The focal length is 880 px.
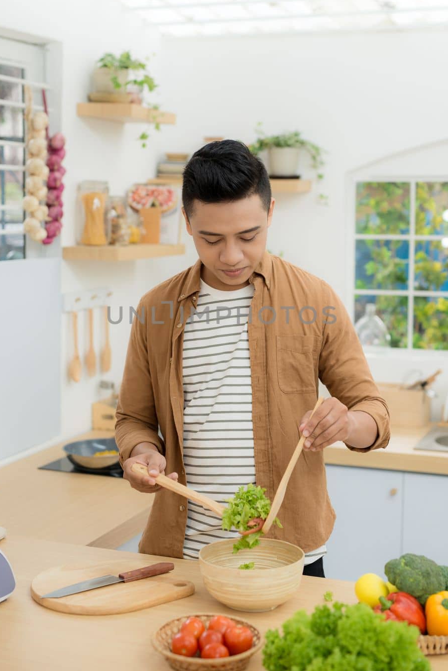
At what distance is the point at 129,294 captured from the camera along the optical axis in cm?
377

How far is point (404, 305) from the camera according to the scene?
3974mm

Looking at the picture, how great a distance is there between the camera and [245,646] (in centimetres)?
133

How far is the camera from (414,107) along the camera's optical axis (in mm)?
3648

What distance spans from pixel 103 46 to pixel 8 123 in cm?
63

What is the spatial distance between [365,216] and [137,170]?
3.43 ft

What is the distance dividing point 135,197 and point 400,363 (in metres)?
1.34

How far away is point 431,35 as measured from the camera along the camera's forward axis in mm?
3571

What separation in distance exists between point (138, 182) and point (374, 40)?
116cm

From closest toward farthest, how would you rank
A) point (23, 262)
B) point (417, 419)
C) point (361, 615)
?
point (361, 615) → point (23, 262) → point (417, 419)

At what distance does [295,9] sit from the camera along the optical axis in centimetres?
338

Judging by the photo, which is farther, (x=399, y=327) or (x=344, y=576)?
(x=399, y=327)

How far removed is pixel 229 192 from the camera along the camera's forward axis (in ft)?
5.39

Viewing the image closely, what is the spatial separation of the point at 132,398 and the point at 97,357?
1667 millimetres

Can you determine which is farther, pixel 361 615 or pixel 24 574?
pixel 24 574

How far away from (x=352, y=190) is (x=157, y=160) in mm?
890

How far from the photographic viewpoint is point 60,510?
2.60 metres

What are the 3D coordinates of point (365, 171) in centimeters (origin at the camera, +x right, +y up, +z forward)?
(62, 72, 387)

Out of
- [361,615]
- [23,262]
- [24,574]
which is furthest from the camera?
[23,262]

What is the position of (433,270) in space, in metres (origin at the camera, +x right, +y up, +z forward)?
(0.94, 0.29, 3.92)

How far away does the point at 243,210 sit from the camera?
166cm

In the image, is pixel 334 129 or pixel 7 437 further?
pixel 334 129

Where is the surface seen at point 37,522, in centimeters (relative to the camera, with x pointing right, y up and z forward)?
(-53, -53, 249)
